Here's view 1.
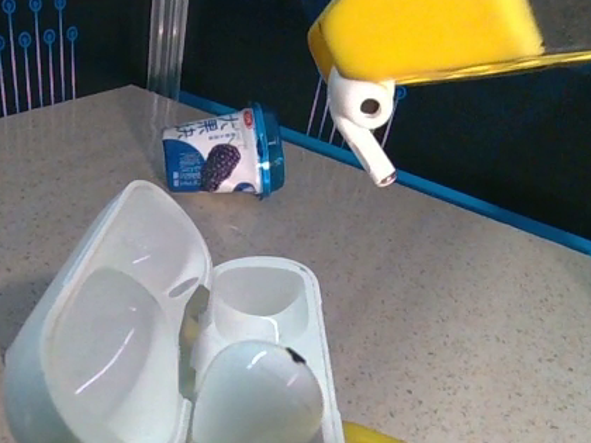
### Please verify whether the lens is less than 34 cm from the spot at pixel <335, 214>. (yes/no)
no

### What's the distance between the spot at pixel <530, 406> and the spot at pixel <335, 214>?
about 27.1 cm

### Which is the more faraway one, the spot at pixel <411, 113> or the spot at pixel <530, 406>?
the spot at pixel <411, 113>

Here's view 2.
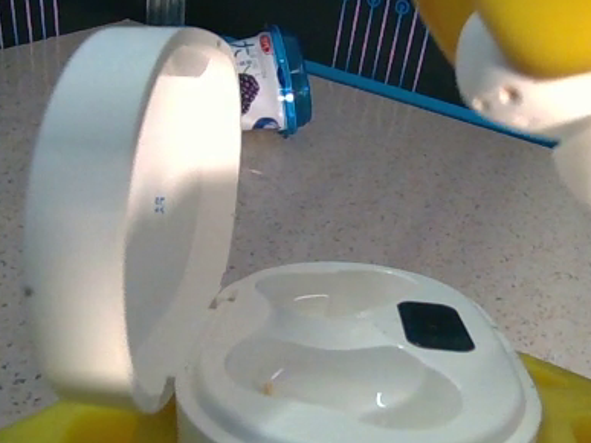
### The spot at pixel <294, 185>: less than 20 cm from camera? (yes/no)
no

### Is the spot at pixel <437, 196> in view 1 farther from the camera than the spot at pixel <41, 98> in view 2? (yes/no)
yes

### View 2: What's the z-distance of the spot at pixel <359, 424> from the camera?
about 5.4 cm

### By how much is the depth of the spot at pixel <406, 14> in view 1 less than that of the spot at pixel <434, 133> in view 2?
48.6 cm

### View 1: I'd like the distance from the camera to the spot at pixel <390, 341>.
about 42.5 cm

